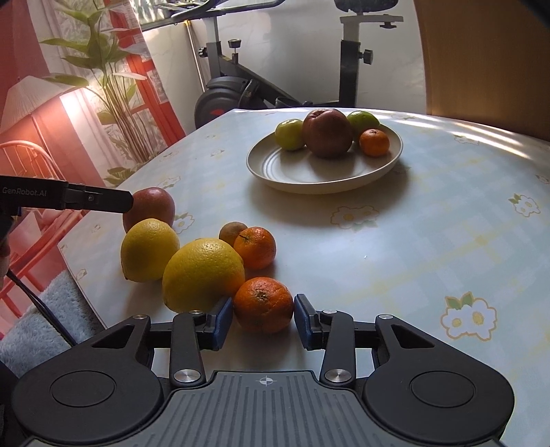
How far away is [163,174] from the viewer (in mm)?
443

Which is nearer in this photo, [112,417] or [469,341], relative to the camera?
[112,417]

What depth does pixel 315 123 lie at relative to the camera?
0.280 meters

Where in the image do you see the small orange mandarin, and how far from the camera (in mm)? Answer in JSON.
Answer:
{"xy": [263, 304], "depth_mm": 134}

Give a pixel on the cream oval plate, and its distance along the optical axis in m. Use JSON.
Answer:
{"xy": [275, 172], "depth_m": 0.319}

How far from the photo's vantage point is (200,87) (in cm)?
125.6

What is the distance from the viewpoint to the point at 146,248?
20.8cm

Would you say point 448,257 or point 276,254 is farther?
point 276,254

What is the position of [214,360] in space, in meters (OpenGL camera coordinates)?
(-0.036, -0.085, -0.166)

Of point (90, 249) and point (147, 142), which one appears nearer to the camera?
point (90, 249)

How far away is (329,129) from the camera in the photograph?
0.896 feet

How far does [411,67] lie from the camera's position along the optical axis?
0.748 meters

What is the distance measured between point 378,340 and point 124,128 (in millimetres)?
938

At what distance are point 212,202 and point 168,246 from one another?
11.3 centimetres

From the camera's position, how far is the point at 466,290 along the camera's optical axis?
0.467ft

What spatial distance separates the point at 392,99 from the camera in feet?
2.963

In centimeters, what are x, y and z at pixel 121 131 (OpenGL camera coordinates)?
(-49.1, 37.5, -72.5)

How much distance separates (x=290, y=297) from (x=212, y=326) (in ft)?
0.184

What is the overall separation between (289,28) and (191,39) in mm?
599
